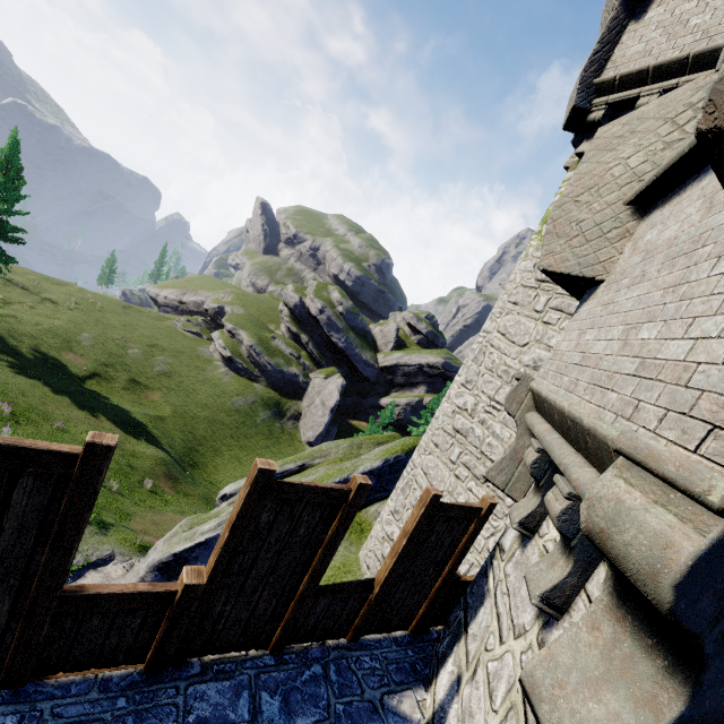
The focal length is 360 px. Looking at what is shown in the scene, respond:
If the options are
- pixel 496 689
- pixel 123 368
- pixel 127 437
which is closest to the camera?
pixel 496 689

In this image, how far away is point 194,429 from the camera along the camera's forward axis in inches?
1412

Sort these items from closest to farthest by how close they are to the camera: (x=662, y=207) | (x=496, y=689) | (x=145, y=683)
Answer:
1. (x=496, y=689)
2. (x=145, y=683)
3. (x=662, y=207)

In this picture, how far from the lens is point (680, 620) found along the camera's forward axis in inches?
48.9

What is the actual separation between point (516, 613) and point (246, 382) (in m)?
45.7

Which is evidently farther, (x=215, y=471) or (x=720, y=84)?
(x=215, y=471)

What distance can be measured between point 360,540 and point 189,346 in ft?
148

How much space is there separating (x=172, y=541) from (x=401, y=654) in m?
8.94

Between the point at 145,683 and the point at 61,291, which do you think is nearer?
the point at 145,683

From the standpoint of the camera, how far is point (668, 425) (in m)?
1.59

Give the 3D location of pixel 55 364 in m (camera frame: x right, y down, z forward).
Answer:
(-26.81, 0.25, 31.72)

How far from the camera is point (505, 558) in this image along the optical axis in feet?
12.6

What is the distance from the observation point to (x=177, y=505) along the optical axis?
919 inches

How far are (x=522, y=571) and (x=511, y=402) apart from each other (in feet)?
6.30

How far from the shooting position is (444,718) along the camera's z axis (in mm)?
3293

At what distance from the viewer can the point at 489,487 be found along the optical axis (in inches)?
277

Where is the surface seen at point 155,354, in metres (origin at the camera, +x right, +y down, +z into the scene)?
(-24.36, -0.87, 42.72)

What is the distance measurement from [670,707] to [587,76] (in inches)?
391

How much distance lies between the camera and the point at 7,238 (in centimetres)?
2920

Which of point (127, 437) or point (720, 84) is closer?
point (720, 84)

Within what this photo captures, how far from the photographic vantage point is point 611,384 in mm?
2340

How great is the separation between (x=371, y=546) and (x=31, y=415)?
25.9 metres

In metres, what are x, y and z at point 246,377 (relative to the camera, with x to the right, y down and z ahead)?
(-15.03, 1.98, 46.94)
